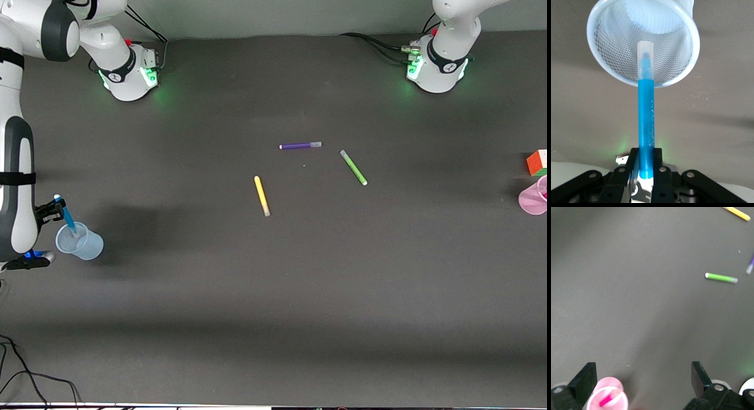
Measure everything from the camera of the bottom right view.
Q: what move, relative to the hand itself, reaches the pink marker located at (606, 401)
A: Left: 11.3 cm, down: 19.1 cm, forward: 23.4 cm.
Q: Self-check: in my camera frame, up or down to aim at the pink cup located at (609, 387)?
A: Down.
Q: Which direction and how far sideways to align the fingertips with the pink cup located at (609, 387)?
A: Left: 9.8 cm.
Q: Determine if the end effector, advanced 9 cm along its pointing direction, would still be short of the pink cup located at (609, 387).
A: Yes.
